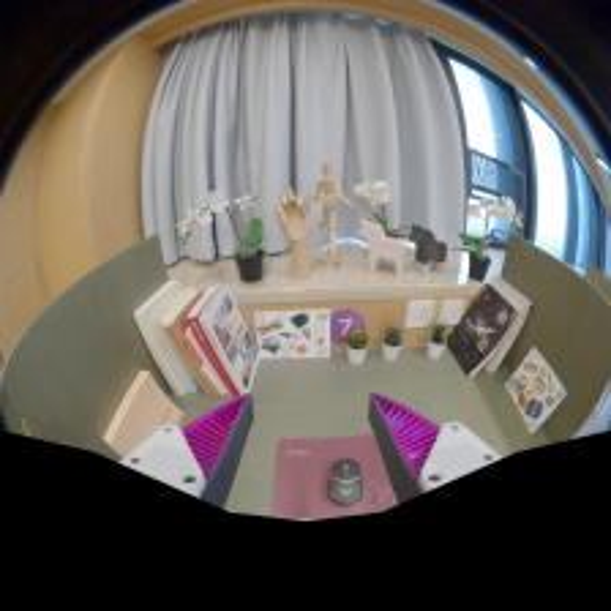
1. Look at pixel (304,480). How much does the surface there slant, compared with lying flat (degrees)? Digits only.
0
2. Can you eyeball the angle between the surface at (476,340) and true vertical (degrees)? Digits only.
27
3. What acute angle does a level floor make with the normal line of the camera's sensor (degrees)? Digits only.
29
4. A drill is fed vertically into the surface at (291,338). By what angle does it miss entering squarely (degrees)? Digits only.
80
